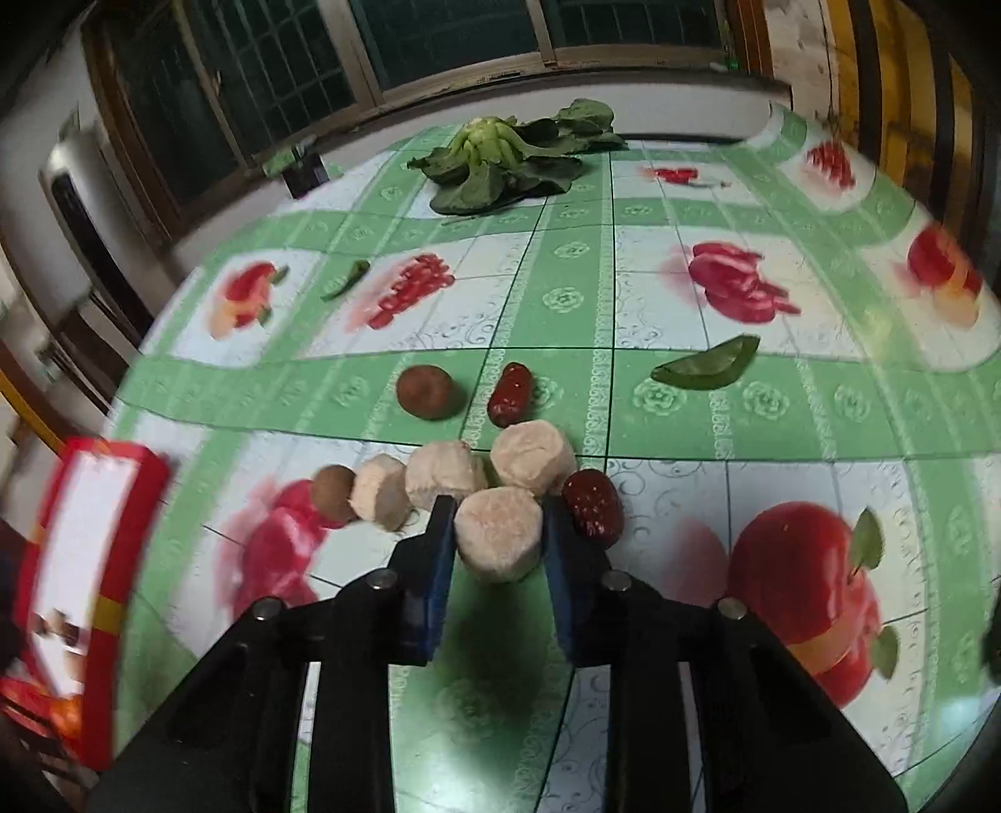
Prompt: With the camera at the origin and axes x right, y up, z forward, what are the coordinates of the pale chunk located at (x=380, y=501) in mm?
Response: (-40, -31, 128)

